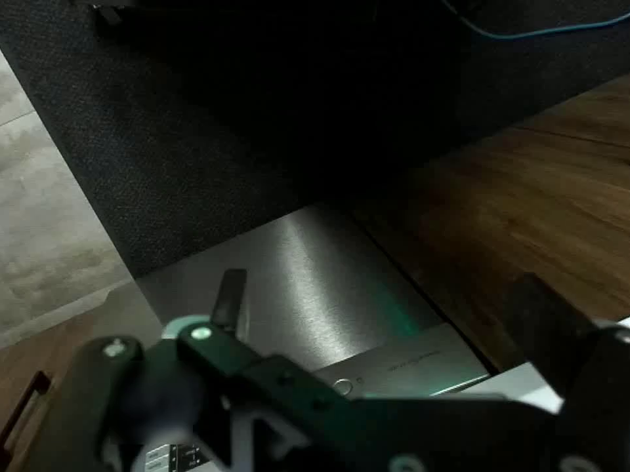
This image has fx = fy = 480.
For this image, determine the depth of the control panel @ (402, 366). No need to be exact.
0.54 m
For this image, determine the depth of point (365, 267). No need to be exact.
0.80 m
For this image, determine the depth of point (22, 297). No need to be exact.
1.19 m
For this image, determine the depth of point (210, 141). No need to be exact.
1.14 m
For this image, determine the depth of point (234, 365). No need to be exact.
0.10 m
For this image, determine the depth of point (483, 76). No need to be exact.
1.21 m
